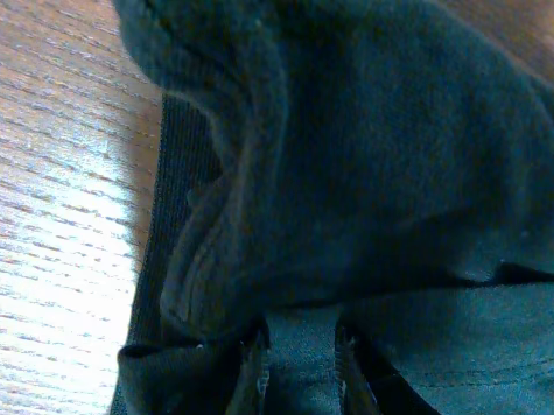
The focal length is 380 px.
How much should the hand move up or down, in its own frame, to line up with the T-shirt seen at (407,268) in centimetres? Number only. Use signs: + is down.
Answer: -1.6
Horizontal alignment with the T-shirt seen at (407,268) requires moving which way, left or right?
Answer: right
How far away along the pointing direction is the T-shirt seen at (407,268) from the gripper fingertips in centimetres? Number only.
Answer: 1.1
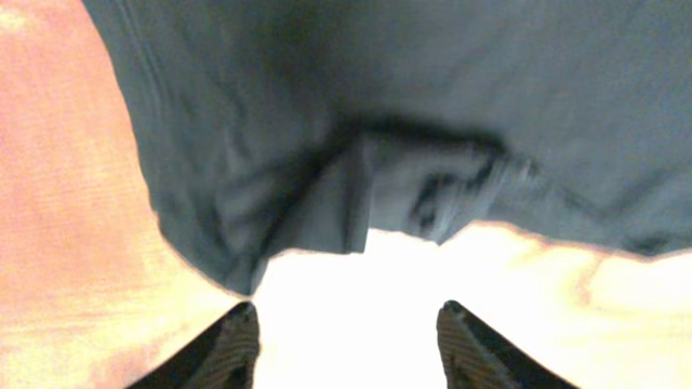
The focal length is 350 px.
How much should the hand move up or down, in its own frame, to line up with the T-shirt seen at (414,117) in centimetres? Number only. Count down as positive.
Answer: -2.1
Horizontal alignment with the T-shirt seen at (414,117) requires moving which way, left or right?
Answer: right
How far away along the pointing direction is the T-shirt seen at (414,117) from the gripper fingertips in centimetres? Number only.
Answer: 14.0
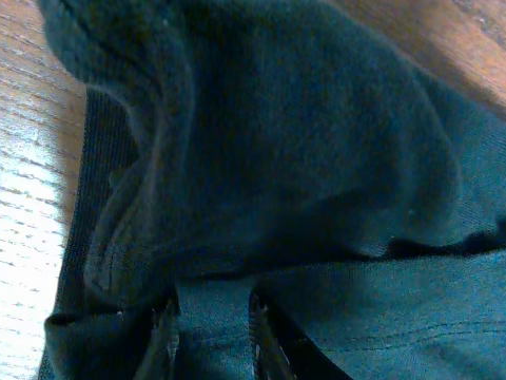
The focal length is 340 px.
How much should the hand move up or down, in its own frame, to line up with the T-shirt seen at (323,184) in centimetres? Number only. Count down as positive.
Answer: -3.3
Horizontal alignment with the T-shirt seen at (323,184) requires moving which way, left or right?
Answer: right
How far away along the pointing direction is the T-shirt seen at (323,184) from the gripper fingertips in centimetres? Number only.
Answer: 1.3
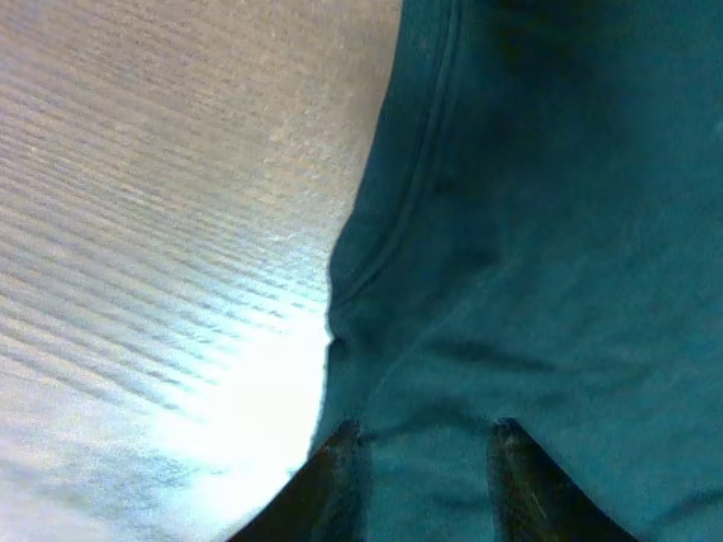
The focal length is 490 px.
Horizontal alignment with the bluer garment seen at (618,270) requires moving which way, left or right?
Answer: right
How far away along the pointing direction is the bluer garment seen at (618,270) from the gripper fingertips in centimetres? Number only.
Answer: 10.8
